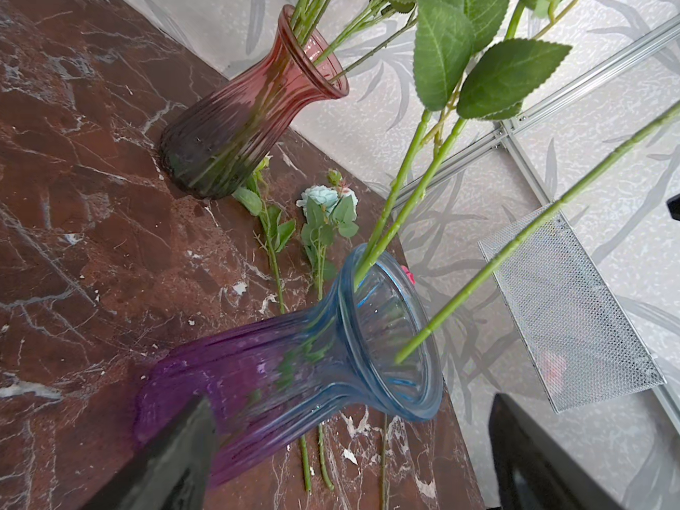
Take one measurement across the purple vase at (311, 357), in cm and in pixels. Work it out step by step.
True size ≈ 22.3 cm
Edge pixels: (137, 412), (426, 322)
Apparent size = √((426 - 137)² + (412 - 322)²) = 303 px
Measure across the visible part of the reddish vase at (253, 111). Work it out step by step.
True size ≈ 22.7 cm
Edge pixels: (179, 186), (325, 41)
Apparent size = √((325 - 179)² + (186 - 41)²) = 206 px
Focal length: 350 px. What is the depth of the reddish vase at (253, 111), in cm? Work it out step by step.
Depth = focal length × true size / apparent size = 350 × 22.7 / 206 = 38.6 cm
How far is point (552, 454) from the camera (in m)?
0.070
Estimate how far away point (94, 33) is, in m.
0.417
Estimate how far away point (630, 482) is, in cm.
62.6
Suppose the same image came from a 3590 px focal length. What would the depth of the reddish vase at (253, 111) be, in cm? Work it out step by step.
Depth = focal length × true size / apparent size = 3590 × 22.7 / 206 = 395.6 cm
